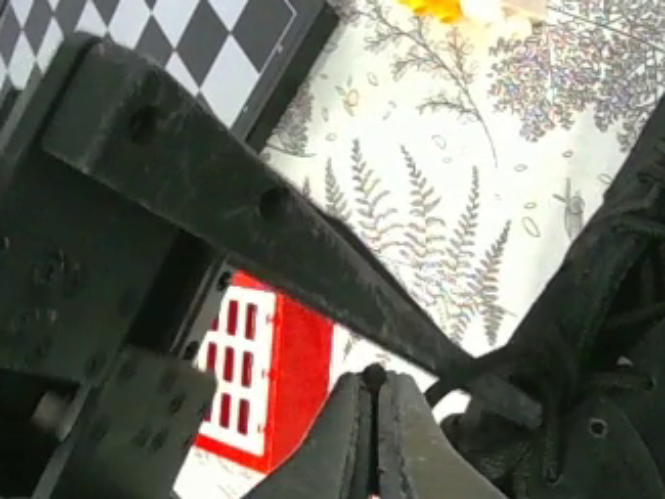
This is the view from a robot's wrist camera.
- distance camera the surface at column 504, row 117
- 34.4 cm
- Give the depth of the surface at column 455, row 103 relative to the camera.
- 36.4 cm
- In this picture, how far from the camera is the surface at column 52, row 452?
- 18.1 cm
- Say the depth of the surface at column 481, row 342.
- 34.7 cm
